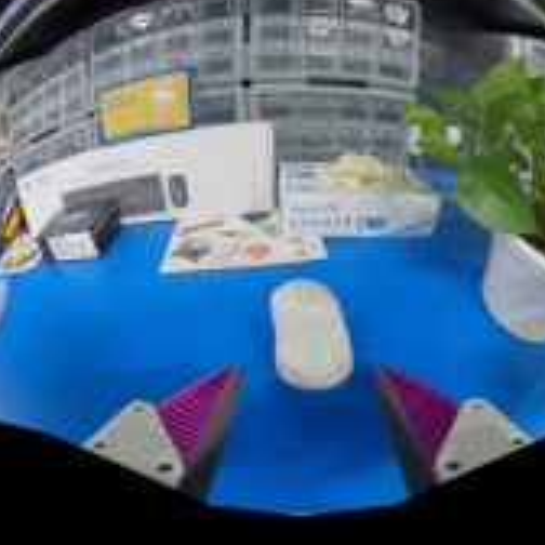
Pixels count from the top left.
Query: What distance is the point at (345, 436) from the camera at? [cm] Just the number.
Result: 17.7
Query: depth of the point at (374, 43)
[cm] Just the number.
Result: 31.0
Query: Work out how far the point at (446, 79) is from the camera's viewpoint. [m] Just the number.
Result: 0.446
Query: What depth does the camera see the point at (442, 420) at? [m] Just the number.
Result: 0.084
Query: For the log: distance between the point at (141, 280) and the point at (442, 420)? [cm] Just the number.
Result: 33.4
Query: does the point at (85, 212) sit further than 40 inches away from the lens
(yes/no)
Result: no
